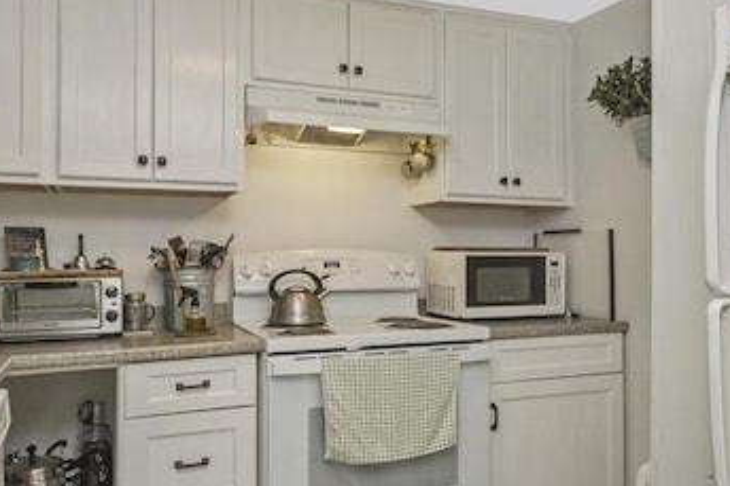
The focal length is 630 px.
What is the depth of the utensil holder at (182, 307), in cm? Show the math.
Endpoints: (181, 268), (181, 333)
True size ≈ 24.9 cm
Size in the image = 333 - 268 = 65 px
Depth = focal length · true size / size in the image = 630 · 24.9 / 65 = 241.3 cm
